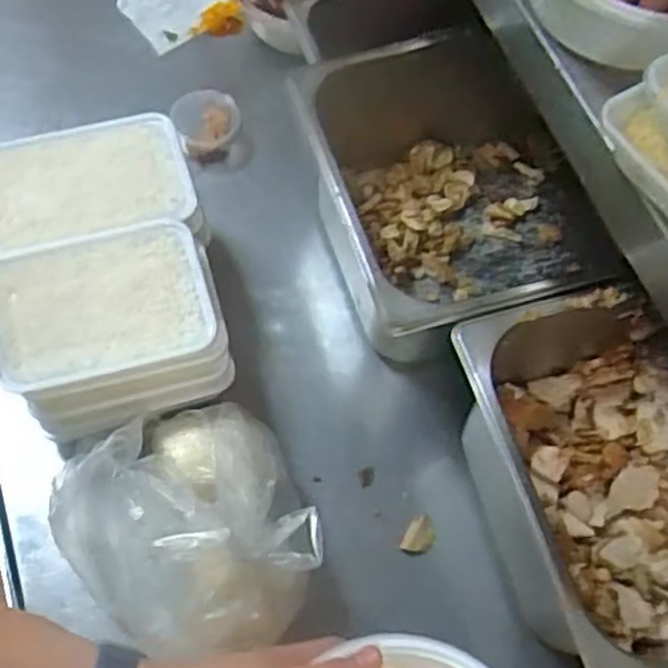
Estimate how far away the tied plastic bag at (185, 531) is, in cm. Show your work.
Edge pixels: (50, 531), (320, 531)
True size ≈ 19.8 cm
Size in pixels = 320 − 50 = 270 px
Focal length ≈ 760 px
Distance = focal length × true size / size in pixels = 760 × 19.8 / 270 = 55.7 cm
